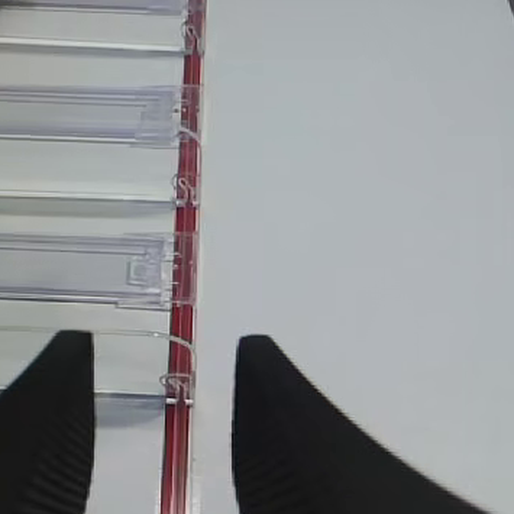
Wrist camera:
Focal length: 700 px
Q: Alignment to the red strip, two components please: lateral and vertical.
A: Approximately 0.3 cm to the right and 12.2 cm down.
